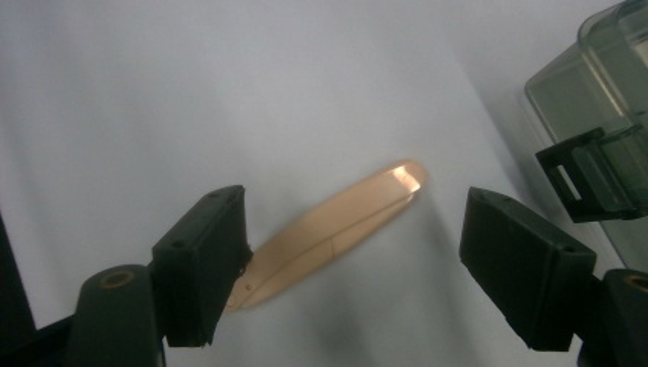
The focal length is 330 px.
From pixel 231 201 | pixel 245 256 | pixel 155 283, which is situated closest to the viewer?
pixel 155 283

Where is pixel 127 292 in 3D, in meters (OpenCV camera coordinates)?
(-0.034, 0.019, 0.058)

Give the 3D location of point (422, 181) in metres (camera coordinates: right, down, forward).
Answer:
(0.034, -0.001, 0.115)

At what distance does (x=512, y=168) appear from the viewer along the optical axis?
11.9 centimetres

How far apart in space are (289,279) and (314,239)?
16 mm

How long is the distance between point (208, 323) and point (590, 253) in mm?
74

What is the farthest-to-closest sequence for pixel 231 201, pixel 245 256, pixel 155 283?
pixel 245 256 > pixel 231 201 > pixel 155 283

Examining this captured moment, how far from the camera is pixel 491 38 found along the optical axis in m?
0.126

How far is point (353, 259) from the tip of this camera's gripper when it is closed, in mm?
20

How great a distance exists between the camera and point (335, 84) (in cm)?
12.4

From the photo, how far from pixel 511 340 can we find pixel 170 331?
0.353 feet

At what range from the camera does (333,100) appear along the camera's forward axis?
12.3cm

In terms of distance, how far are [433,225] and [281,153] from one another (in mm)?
59

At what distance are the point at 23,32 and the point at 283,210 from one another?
0.122 metres

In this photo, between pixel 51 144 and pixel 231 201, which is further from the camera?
pixel 51 144

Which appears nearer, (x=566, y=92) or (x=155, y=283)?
(x=155, y=283)

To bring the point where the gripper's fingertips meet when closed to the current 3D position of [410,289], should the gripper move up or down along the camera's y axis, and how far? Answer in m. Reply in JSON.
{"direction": "down", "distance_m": 0.030}

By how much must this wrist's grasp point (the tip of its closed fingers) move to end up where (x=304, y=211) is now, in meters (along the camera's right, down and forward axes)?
(-0.015, 0.003, 0.005)

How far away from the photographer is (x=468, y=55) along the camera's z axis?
4.91 inches

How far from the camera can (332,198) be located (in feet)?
0.370

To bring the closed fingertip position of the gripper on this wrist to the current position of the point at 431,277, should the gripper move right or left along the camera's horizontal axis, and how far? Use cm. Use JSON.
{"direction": "right", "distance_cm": 2.9}

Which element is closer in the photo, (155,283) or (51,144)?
(155,283)

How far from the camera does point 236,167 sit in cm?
12.0

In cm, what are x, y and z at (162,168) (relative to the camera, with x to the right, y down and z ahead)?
(-5.8, -0.5, 12.0)

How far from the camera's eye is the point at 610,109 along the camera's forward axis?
88 mm

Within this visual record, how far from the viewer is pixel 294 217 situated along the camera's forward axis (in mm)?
118

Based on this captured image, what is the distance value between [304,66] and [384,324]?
0.317 feet
